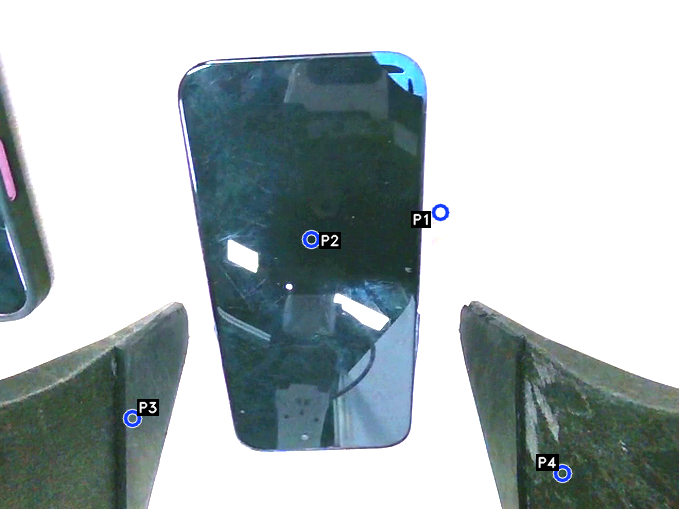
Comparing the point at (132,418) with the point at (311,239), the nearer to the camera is the point at (132,418).
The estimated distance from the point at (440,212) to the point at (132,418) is 11 centimeters.
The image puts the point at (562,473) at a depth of 9 centimeters.
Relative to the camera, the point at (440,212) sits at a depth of 15 centimeters.
